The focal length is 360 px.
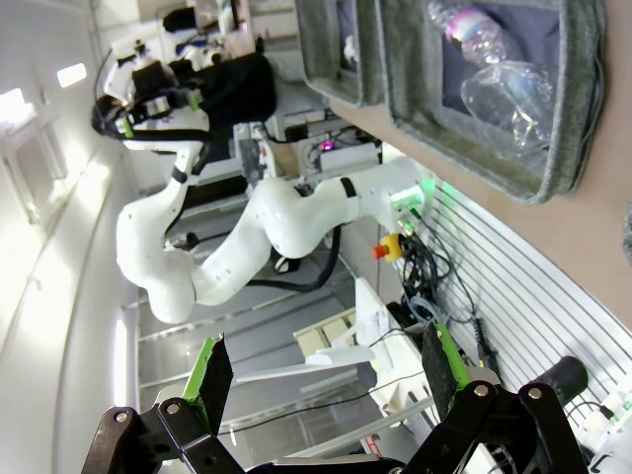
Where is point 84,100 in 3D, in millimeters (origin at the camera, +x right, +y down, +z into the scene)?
(-2781, -1769, 3540)

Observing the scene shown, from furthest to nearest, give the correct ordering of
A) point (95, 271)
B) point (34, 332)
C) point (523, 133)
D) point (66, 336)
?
point (95, 271) > point (66, 336) > point (34, 332) > point (523, 133)

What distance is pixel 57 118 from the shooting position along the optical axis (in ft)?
8.91

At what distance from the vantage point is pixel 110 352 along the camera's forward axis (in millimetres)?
2578

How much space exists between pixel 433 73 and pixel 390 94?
7.2 cm

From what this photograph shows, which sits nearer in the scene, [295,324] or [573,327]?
[573,327]

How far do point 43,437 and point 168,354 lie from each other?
187.6 centimetres

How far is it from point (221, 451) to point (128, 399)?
3032mm

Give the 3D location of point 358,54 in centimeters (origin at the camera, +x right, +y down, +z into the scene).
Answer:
(7.0, -29.2, 49.8)

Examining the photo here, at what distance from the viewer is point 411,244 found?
934 millimetres

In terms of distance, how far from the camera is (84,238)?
9.188ft

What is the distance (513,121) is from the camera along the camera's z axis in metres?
0.34

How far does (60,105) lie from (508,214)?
392.6 centimetres

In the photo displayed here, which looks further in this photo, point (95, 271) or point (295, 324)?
point (295, 324)

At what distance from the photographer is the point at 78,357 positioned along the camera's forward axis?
205.4 cm

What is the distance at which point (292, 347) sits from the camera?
3.40m

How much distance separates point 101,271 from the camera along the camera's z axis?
297.4 centimetres

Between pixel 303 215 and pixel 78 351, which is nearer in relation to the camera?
pixel 303 215

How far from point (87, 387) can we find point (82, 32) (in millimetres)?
4591

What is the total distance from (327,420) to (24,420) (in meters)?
2.30

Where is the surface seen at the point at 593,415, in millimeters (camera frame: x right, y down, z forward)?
(489, 295, 439)

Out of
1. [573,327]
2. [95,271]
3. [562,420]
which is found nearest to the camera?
[562,420]

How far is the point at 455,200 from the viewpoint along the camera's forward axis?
744 mm
